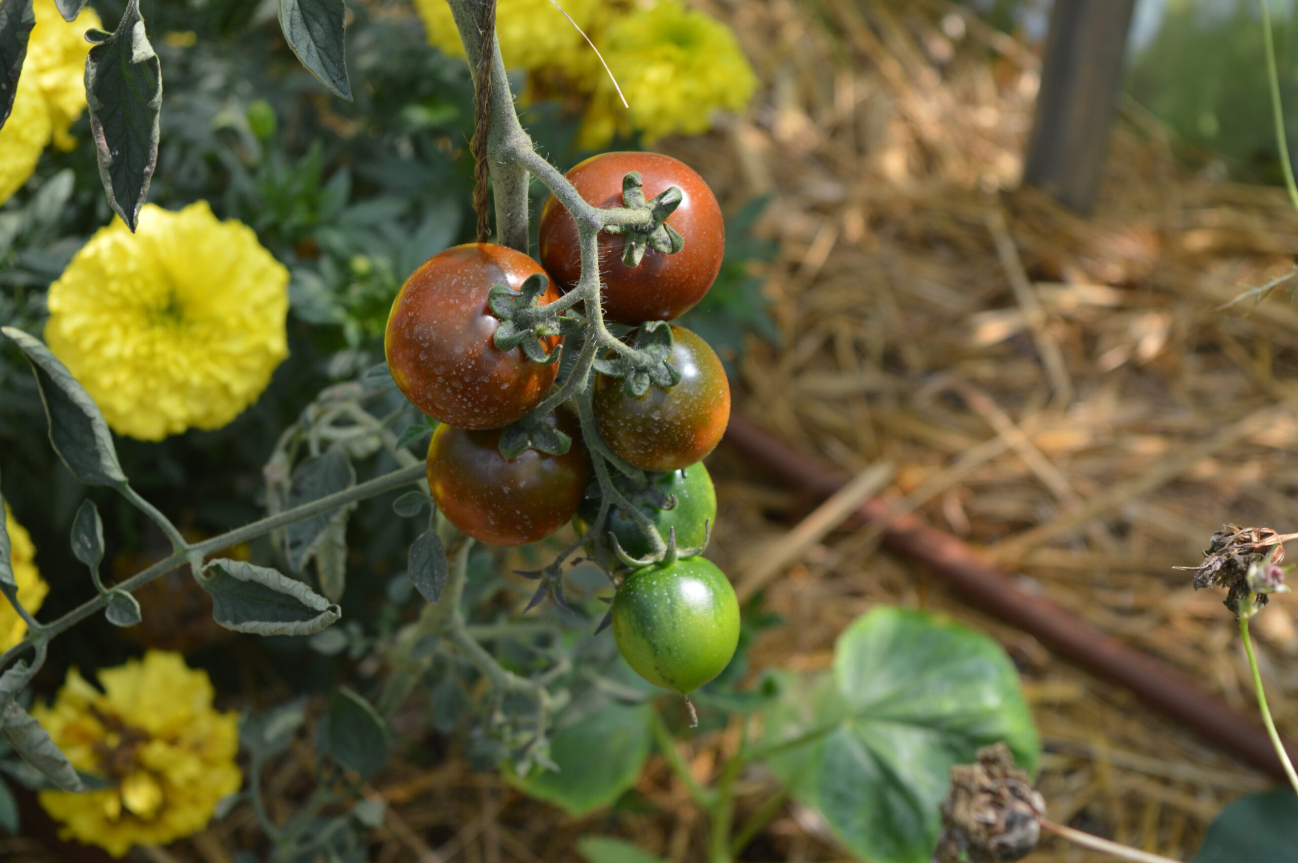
The longest side of the green unripe tomato at column 665, row 520 is approximately 1.3 inches.
The span of the cluster of tomatoes at column 629, row 426 along its longest direction is 4.1 inches.
By my estimate, the cluster of tomatoes at column 629, row 426 is 11.0 inches from the camera.
In reality, the cluster of tomatoes at column 629, row 426 is 2.4 inches wide.
The green unripe tomato at column 665, row 520 lies at a distance from the dark red tomato at column 657, row 267 of about 2.4 inches.
